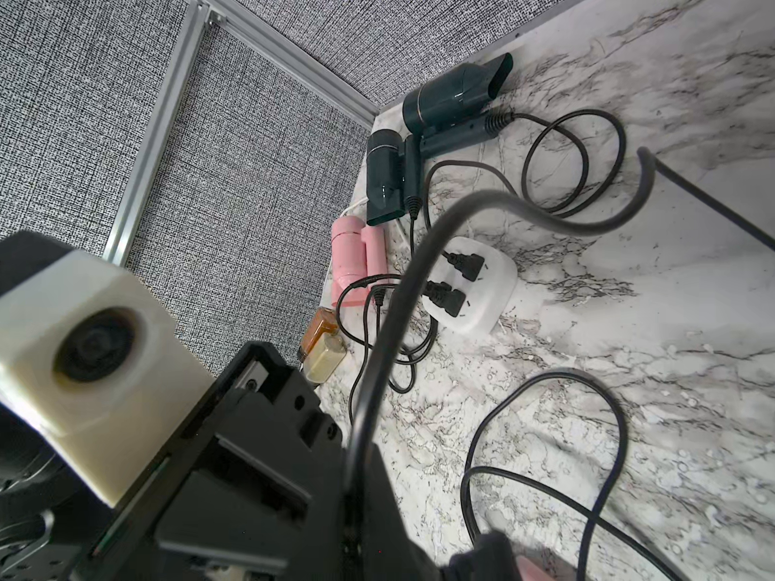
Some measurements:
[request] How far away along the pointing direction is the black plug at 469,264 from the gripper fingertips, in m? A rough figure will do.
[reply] 0.27 metres
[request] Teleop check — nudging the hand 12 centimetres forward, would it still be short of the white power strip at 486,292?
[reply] yes
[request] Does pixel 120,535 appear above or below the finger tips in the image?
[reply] below
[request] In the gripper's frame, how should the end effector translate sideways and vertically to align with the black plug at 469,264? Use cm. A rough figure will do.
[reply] 12 centimetres right and 6 centimetres down
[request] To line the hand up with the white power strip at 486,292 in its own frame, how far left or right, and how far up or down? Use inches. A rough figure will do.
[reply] 5 inches right and 3 inches down
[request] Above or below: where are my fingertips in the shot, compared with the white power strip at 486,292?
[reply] below
